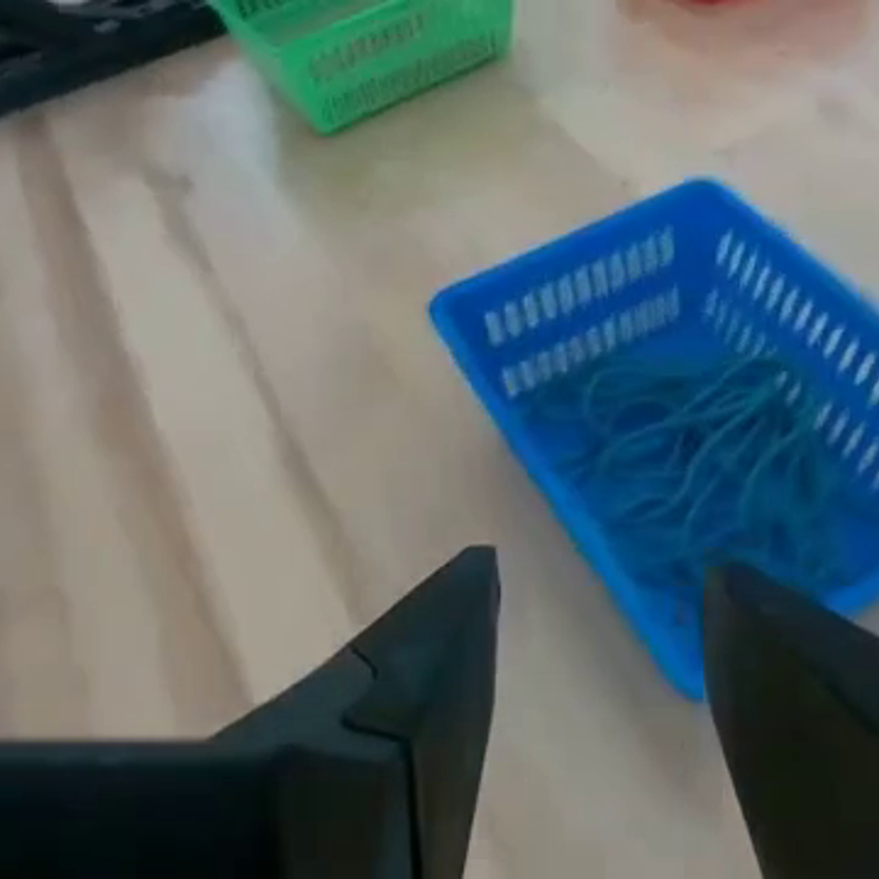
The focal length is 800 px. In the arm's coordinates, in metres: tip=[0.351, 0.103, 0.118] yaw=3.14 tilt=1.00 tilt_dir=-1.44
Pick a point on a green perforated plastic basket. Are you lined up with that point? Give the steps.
Green perforated plastic basket: pixel (350, 52)
Where the gripper would land if lowered vertically: (670, 788)
Error right in the picture ≈ -0.123 m
Error up in the picture ≈ 0.343 m
Picture right, in the arm's axes = (cos(yaw), sin(yaw)) = (cos(3.14), sin(3.14)) = (-1.000, 0.002)
Picture up, in the arm's axes = (-sin(yaw), cos(yaw)) = (-0.002, -1.000)
Move = error right * picture right + error up * picture up = -0.123 * (-1.000, 0.002) + 0.343 * (-0.002, -1.000) = (0.122, -0.343) m
Goal = tip + move = (0.351, 0.103) + (0.122, -0.343) = (0.473, -0.240) m
Length of the move = sqrt(0.122^2 + (-0.343)^2) = 0.364 m
Lined up (within 0.02 m)? 0.364 >= 0.02, so no
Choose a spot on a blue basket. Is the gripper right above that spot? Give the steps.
Blue basket: pixel (682, 279)
Where the gripper would land if lowered vertically: (670, 788)
Error right in the picture ≈ 0.023 m
Error up in the picture ≈ 0.172 m
Picture right, in the arm's axes = (cos(yaw), sin(yaw)) = (cos(3.14), sin(3.14)) = (-1.000, 0.002)
Picture up, in the arm's axes = (-sin(yaw), cos(yaw)) = (-0.002, -1.000)
Move = error right * picture right + error up * picture up = 0.023 * (-1.000, 0.002) + 0.172 * (-0.002, -1.000) = (-0.023, -0.172) m
Goal = tip + move = (0.351, 0.103) + (-0.023, -0.172) = (0.328, -0.069) m
Length of the move = sqrt((-0.023)^2 + (-0.172)^2) = 0.174 m
Lined up (within 0.02 m)? 0.174 >= 0.02, so no
